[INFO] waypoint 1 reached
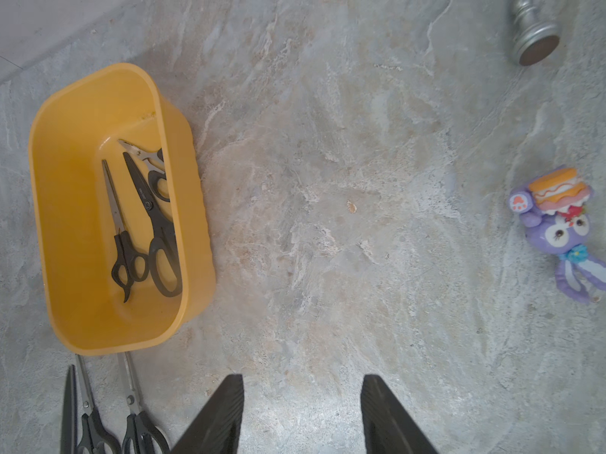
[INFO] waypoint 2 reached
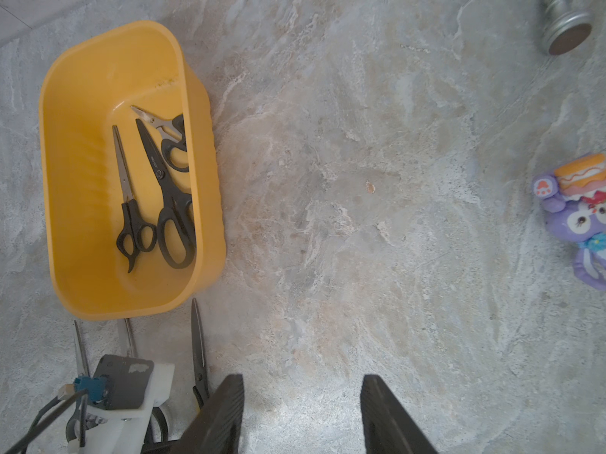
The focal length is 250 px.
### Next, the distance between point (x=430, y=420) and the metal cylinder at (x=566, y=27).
They're about 31.4 centimeters apart.

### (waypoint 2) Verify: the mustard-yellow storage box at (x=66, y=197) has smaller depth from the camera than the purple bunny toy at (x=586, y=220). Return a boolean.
False

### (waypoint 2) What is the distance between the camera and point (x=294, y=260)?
26.0 centimeters, roughly.

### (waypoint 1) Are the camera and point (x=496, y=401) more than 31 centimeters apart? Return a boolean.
False

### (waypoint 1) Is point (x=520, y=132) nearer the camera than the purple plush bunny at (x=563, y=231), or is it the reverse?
The purple plush bunny at (x=563, y=231) is closer to the camera.

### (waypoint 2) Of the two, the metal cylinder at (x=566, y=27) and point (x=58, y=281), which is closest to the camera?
The metal cylinder at (x=566, y=27) is in front.

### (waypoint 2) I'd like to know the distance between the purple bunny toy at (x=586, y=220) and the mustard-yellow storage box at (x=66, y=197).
Approximately 45.9 centimeters.

